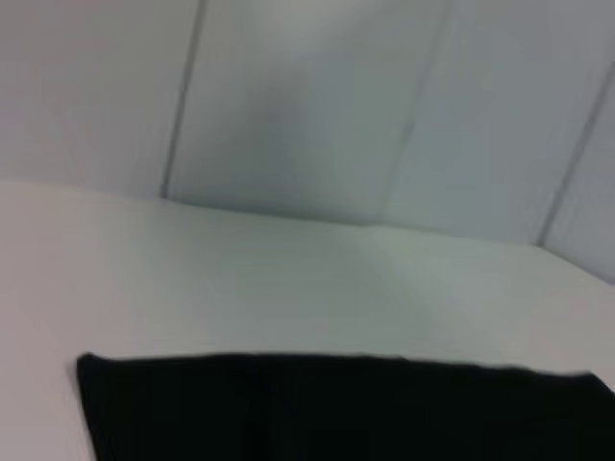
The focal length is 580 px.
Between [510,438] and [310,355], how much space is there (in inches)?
7.12

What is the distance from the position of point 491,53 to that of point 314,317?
25.15 inches

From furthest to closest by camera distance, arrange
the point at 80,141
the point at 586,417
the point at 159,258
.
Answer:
the point at 80,141
the point at 159,258
the point at 586,417

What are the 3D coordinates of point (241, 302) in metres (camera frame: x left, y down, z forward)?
(0.062, 0.071, 0.613)

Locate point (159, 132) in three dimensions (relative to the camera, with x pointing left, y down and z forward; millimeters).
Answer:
(205, -150, 854)

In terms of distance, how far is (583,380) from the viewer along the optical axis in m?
0.63

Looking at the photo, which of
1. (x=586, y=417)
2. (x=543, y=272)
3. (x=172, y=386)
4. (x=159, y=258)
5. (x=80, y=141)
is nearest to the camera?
(x=172, y=386)

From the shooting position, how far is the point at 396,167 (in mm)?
1032

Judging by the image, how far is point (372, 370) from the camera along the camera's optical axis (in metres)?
0.54

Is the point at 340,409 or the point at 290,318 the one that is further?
the point at 290,318

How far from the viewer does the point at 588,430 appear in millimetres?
535

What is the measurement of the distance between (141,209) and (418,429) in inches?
20.22

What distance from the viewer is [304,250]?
83.0 cm

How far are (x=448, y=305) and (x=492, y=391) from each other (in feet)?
0.68

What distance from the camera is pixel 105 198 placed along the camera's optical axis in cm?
83.0

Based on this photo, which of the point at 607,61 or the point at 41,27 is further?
the point at 607,61

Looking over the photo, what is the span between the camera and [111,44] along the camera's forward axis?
78.7 cm

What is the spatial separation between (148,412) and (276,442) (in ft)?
0.29

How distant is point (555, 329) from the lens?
2.542 ft

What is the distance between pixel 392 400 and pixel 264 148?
0.53 meters

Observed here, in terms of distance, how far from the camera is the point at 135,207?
826mm

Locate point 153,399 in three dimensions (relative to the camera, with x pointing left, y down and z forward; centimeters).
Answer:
(10.5, 11.7, 41.9)
